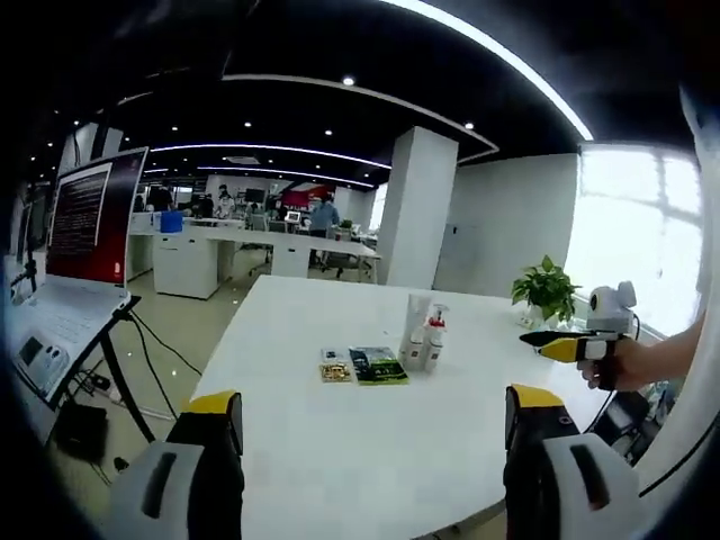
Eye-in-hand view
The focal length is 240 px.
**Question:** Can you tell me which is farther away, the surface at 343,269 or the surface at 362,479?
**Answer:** Probably the surface at 343,269.

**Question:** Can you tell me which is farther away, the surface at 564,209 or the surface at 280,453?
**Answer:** Probably the surface at 564,209.

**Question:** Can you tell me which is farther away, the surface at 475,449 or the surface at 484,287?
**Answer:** Probably the surface at 484,287.

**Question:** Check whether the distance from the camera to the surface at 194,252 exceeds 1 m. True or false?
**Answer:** True

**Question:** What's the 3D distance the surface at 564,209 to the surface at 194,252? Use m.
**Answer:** The distance is about 4.11 m.

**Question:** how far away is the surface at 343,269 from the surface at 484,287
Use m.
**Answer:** It's about 2.23 m.

